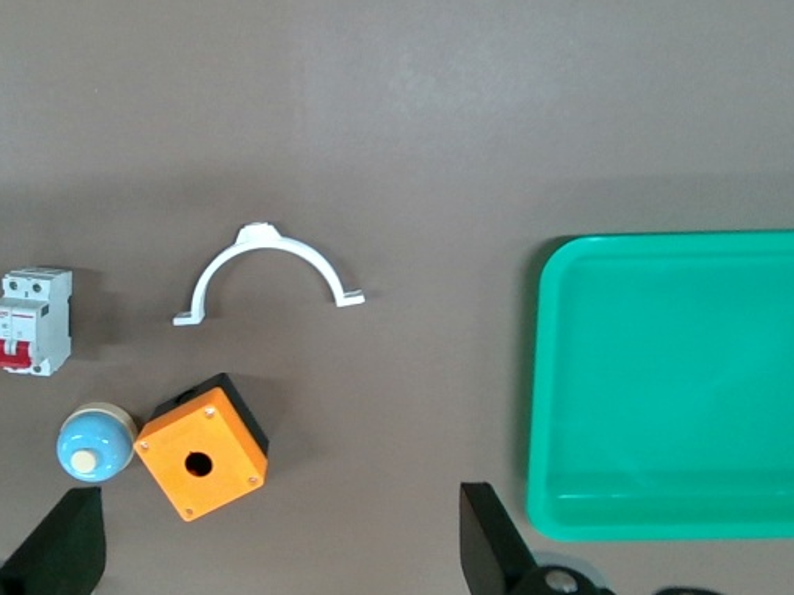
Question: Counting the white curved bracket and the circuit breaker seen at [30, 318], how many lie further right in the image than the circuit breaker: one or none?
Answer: one

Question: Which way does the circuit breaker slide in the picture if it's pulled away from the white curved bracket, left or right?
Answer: left

